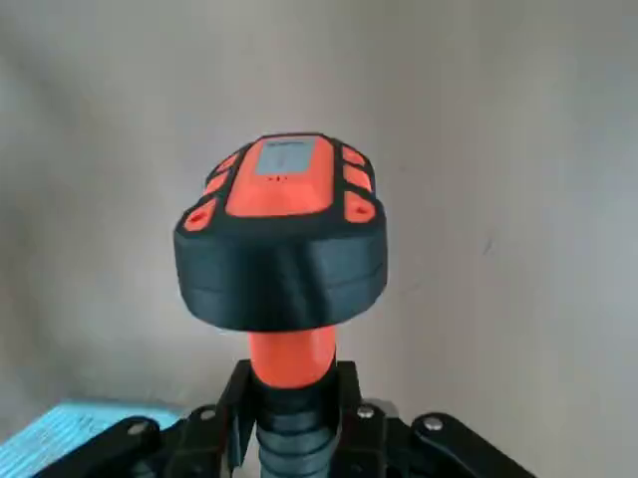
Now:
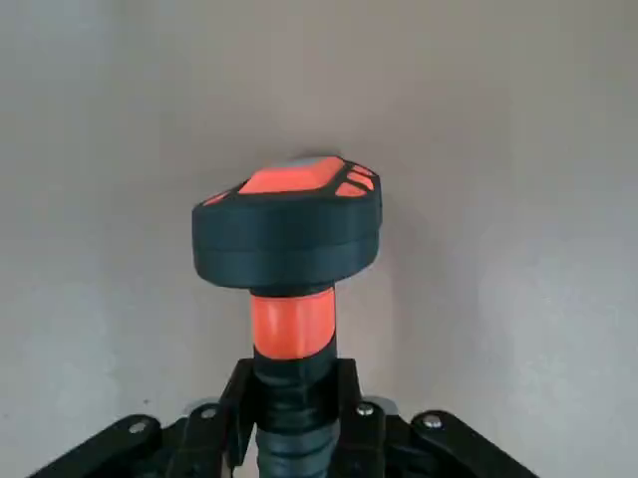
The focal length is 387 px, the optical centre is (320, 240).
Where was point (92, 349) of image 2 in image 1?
[365, 122]
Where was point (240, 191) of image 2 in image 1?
moved
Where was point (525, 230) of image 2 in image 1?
out of view
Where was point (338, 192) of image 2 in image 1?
moved
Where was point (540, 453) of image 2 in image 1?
out of view
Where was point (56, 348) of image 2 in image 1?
[335, 126]
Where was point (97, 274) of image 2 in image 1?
[367, 55]
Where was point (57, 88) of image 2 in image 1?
out of view
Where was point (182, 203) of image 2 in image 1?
out of view
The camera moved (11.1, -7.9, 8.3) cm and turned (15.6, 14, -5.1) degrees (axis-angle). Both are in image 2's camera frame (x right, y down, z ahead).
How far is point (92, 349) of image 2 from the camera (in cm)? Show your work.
In image 1: (365, 122)
Lens distortion: small
Without the rotation = (365, 122) rotated by (-15.6, -14, 5.1) degrees = (275, 231)
Shift in x = 275 - 92 = 183 px
Pixels from centre = 275 - 320 = -45 px
Depth = (focal length * move right - pixels from centre * move ahead) / shift = (387 * 11.1 - (-45) * 8.3) / 183 = (4295.7 - (-373.5)) / 183 = 4669.2 / 183 = 25.5 cm
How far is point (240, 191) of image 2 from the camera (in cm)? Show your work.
In image 1: it moved, so can't triangulate
Estimated depth ~ 12.9 cm
